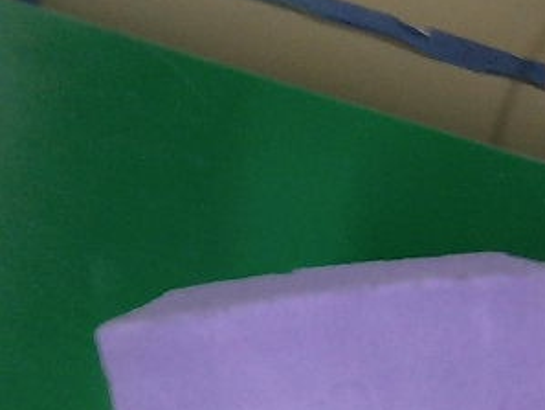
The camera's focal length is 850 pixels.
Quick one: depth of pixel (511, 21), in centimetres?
30.2
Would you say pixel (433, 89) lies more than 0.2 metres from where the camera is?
yes
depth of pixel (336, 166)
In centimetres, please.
23.4
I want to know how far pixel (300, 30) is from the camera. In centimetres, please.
29.7
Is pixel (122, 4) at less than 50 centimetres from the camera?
yes
